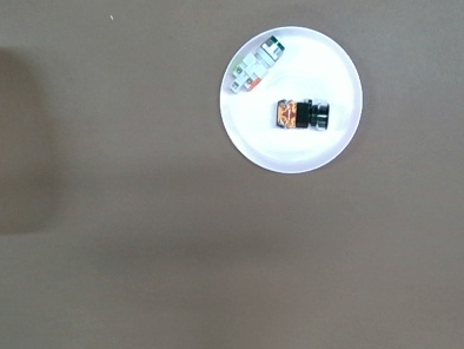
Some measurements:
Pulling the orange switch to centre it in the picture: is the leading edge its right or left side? left
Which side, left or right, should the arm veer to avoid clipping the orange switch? left
